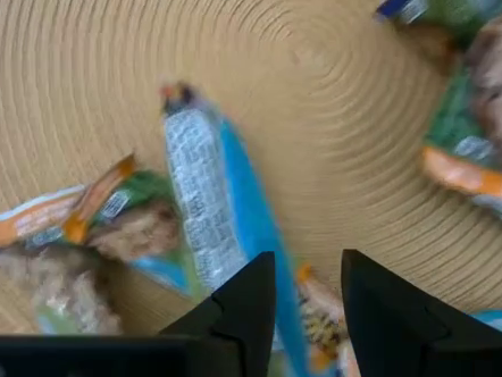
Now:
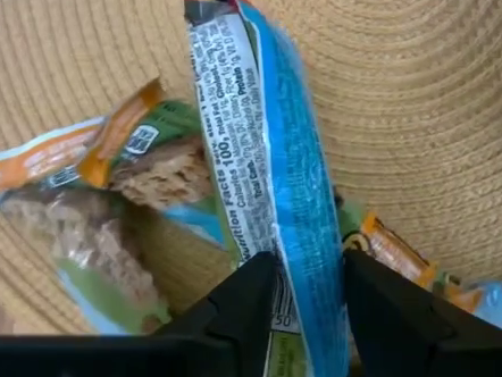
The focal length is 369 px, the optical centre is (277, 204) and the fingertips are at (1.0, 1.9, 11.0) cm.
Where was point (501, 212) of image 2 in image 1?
[412, 262]
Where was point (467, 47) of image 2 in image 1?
[377, 131]
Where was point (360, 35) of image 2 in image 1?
[293, 121]
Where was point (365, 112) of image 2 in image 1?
[300, 180]
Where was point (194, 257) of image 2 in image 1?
[157, 303]
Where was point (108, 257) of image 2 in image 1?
[83, 302]
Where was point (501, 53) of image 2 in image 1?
[403, 136]
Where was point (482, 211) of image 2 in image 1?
[396, 261]
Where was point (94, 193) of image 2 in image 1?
[73, 249]
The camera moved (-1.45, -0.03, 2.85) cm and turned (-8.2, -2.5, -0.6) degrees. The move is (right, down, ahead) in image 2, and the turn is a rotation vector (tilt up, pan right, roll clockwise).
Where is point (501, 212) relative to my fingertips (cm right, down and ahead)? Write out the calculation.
In image 1: (412, 262)
Lens distortion: small
Without the rotation = (412, 262) rotated by (8.2, 2.5, 0.6) degrees = (428, 211)
Parallax in x = 428 − 501 = -73 px
Pixels from centre = 428 − 277 = 151 px
Depth = (focal length × move right − pixels from centre × move ahead) ÷ parallax = (369 × (-1.45) − 151 × 2.85) ÷ (-73) = (-535.05 − 430.35) ÷ (-73) = -965.4 ÷ (-73) = 13.2 cm
Right of the camera = (x − centre x) × depth ÷ focal length = (501 − 277) × 13.2 ÷ 369 = 8.0 cm
Down from the camera = (y − centre y) × depth ÷ focal length = (212 − 204) × 13.2 ÷ 369 = 0.3 cm
From the fingertips = (right, down, depth) − fingertips = (8.0, 0.3, 13.2) − (1.0, 1.9, 11.0) = (7.0, -1.6, 2.2) cm
Between the fingers? no
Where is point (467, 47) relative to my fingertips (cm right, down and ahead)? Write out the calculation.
In image 1: (377, 131)
Lens distortion: small
Without the rotation = (377, 131) rotated by (8.2, 2.5, 0.6) degrees = (400, 74)
Parallax in x = 400 − 467 = -67 px
Pixels from centre = 400 − 277 = 123 px
Depth = (focal length × move right − pixels from centre × move ahead) ÷ parallax = (369 × (-1.45) − 123 × 2.85) ÷ (-67) = (-535.05 − 350.55) ÷ (-67) = -885.6 ÷ (-67) = 13.2 cm
Right of the camera = (x − centre x) × depth ÷ focal length = (467 − 277) × 13.2 ÷ 369 = 6.8 cm
Down from the camera = (y − centre y) × depth ÷ focal length = (47 − 204) × 13.2 ÷ 369 = -5.6 cm
From the fingertips = (right, down, depth) − fingertips = (6.8, -5.6, 13.2) − (1.0, 1.9, 11.0) = (5.8, -7.5, 2.2) cm
Between the fingers? no
